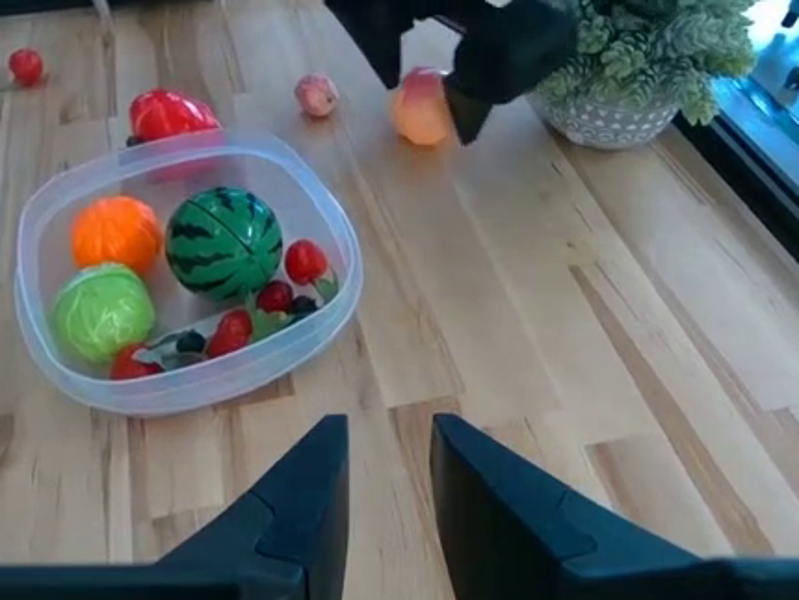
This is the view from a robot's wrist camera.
Claim one: the watermelon sits left of the green cabbage. Claim two: the watermelon sits right of the green cabbage. Which claim is false, the second claim or the first claim?
the first claim

If this image were shown on a transparent display and viewed from its back, is the green cabbage to the right or left of the watermelon?
right

